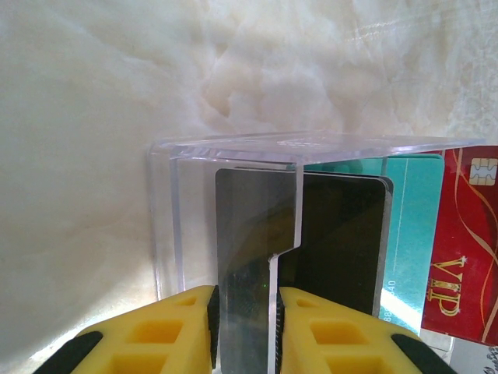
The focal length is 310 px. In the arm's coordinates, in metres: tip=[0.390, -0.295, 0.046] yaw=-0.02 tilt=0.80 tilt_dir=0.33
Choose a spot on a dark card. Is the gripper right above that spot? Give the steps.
Dark card: at (342, 241)
Spot straight below the gripper: (246, 301)
Gap right in the image ≈ 0.022 m
Gap up in the image ≈ 0.018 m
Image right, in the arm's axes = (cos(yaw), sin(yaw)) = (cos(-0.02), sin(-0.02)) = (1.000, -0.020)
Image up, in the arm's axes = (-sin(yaw), cos(yaw)) = (0.020, 1.000)
Move = gap right × image right + gap up × image up = 0.022 × (1.000, -0.020) + 0.018 × (0.020, 1.000) = (0.022, 0.018) m
Target = tip + move = (0.390, -0.295) + (0.022, 0.018) = (0.412, -0.277) m
Distance to move = √(0.022² + 0.018²) = 0.028 m
Lined up (within 0.02 m)? 0.028 ≥ 0.02, so no
